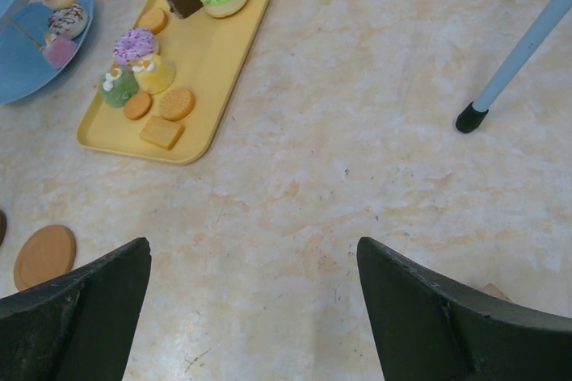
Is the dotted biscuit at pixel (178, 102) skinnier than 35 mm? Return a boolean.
False
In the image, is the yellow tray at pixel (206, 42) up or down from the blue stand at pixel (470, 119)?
up
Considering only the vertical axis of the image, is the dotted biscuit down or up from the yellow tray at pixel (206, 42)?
down
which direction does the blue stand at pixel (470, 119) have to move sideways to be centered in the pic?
left
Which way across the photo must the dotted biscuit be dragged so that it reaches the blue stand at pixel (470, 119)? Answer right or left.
right
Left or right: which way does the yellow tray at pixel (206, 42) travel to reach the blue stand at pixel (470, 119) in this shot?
right
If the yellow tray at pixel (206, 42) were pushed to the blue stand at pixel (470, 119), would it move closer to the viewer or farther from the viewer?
closer
